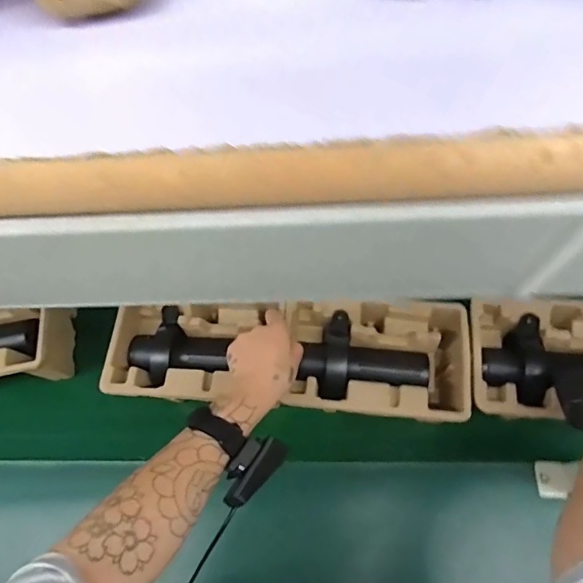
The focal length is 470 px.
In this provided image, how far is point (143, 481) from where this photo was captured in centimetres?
38.9

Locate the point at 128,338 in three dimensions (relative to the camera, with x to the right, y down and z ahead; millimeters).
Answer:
(-221, 64, 640)

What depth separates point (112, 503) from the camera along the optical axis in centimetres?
36.8

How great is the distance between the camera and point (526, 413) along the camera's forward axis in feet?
1.739

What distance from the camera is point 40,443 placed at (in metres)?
0.714

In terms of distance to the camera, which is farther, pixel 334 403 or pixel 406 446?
pixel 406 446

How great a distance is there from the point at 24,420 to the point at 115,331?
0.752 ft

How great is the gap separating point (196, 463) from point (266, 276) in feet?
1.855

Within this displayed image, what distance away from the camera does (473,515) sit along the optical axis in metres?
0.735

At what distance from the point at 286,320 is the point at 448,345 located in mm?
224

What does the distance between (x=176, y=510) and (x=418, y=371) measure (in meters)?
0.339

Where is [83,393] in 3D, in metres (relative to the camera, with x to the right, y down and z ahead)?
(-0.318, 0.157, 0.724)

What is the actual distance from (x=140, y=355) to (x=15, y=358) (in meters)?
0.164

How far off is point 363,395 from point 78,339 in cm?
45.1

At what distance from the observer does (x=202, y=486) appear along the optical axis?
41.4cm

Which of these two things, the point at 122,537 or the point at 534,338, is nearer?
the point at 122,537

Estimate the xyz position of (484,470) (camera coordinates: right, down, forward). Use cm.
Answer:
(30.3, 28.1, 74.2)

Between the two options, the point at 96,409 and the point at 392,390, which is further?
the point at 96,409

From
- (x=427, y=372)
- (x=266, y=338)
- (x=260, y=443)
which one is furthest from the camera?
(x=427, y=372)

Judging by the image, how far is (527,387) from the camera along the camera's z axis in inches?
22.20

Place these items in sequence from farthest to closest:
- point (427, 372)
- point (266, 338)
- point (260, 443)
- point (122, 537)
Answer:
1. point (427, 372)
2. point (266, 338)
3. point (260, 443)
4. point (122, 537)

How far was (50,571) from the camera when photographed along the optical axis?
31.6 cm

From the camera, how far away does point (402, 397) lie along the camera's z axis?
1.827ft
